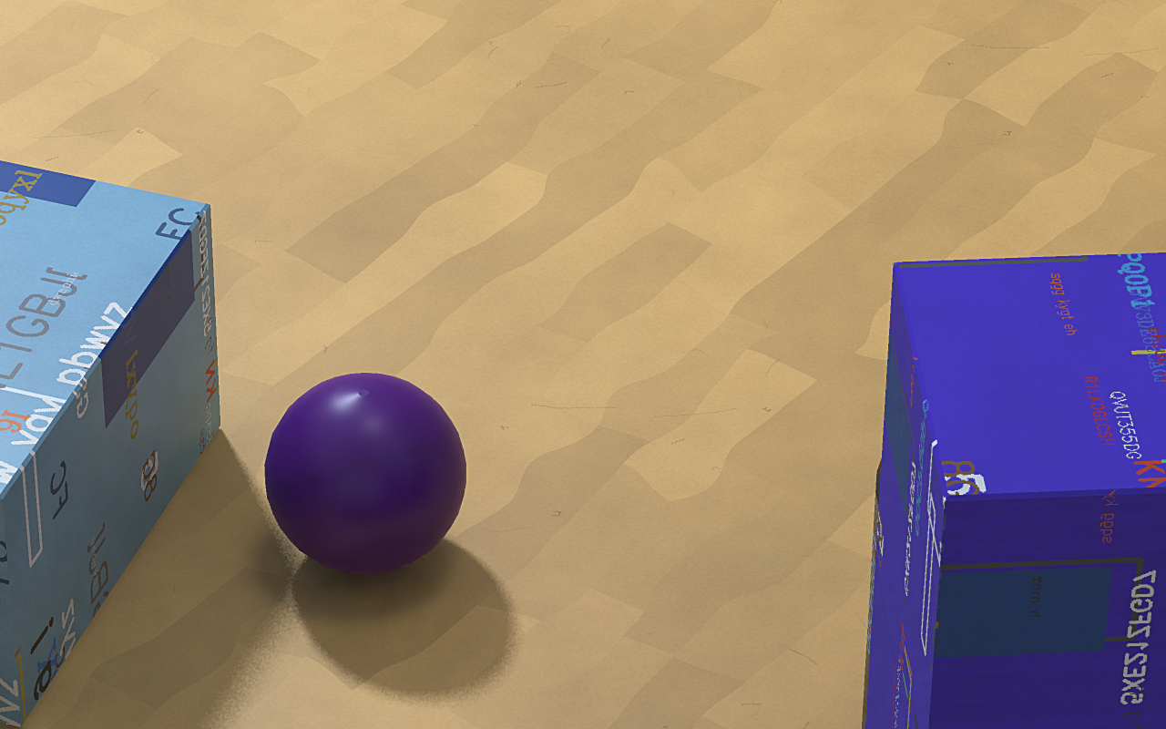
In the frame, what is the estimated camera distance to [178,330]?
115.7cm

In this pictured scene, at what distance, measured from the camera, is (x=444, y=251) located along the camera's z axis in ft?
4.145

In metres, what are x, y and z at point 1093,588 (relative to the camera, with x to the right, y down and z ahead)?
(0.092, 0.040, 0.859)

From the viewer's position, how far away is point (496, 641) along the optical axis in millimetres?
1136

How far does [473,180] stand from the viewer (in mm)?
1290

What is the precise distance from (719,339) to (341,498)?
0.148 metres

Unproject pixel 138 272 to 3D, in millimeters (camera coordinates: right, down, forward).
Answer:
(-106, -22, 1136)

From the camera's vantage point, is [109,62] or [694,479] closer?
[694,479]

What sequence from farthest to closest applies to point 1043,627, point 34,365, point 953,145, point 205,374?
1. point 953,145
2. point 205,374
3. point 34,365
4. point 1043,627

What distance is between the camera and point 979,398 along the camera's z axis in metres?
0.867

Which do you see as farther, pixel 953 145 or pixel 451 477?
pixel 953 145

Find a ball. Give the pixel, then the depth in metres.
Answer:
[365,473], 1.123 metres

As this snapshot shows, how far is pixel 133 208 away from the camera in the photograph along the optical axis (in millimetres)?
1157

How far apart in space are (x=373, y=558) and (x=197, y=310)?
0.266 feet

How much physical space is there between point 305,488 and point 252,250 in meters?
0.150

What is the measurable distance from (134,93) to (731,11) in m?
0.173

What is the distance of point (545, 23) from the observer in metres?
1.353

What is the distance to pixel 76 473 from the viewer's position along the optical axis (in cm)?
111.0
